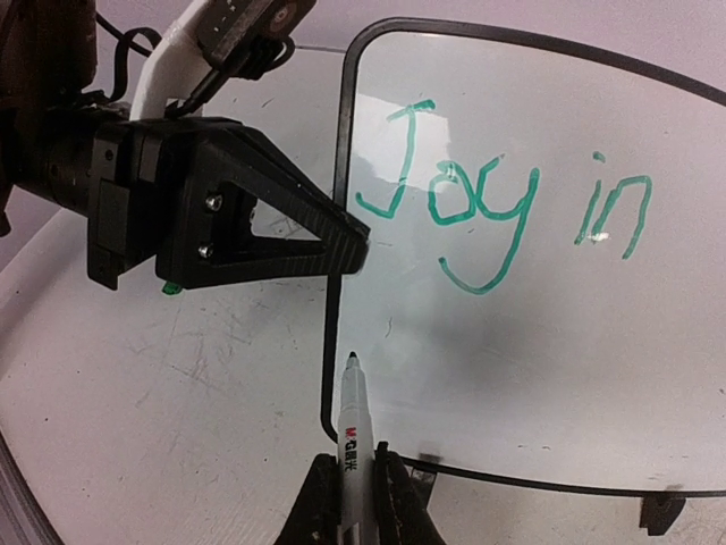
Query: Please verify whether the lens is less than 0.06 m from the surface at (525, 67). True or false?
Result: false
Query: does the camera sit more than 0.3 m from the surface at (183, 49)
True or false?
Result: false
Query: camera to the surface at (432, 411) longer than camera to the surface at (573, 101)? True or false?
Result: true
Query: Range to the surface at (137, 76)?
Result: about 0.465 m
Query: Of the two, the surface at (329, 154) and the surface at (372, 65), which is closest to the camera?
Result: the surface at (372, 65)
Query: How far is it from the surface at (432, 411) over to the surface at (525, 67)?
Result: about 0.163 m
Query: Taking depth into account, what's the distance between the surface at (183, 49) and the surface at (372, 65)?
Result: about 0.075 m
